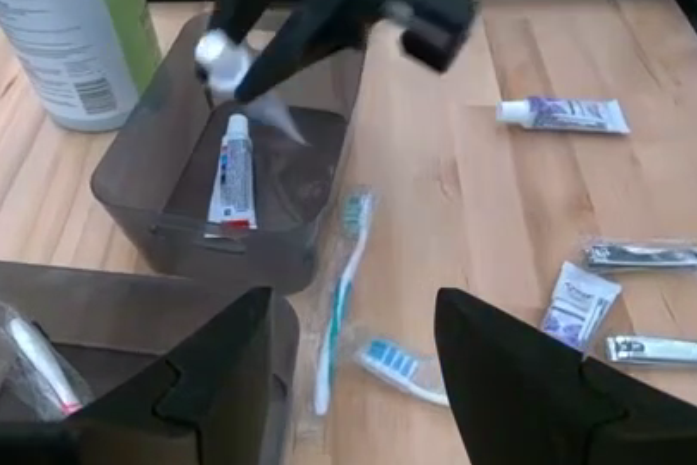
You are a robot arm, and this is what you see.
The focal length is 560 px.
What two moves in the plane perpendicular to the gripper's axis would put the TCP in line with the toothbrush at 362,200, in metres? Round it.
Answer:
0.03 metres right and 0.07 metres down
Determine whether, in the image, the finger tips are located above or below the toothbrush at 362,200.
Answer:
below
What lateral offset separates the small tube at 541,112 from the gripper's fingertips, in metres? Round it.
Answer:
0.17 metres right
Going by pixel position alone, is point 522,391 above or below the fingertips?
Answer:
below
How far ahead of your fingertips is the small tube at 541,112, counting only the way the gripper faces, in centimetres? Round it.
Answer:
about 34 centimetres
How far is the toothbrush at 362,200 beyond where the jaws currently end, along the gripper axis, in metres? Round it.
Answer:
about 0.28 metres
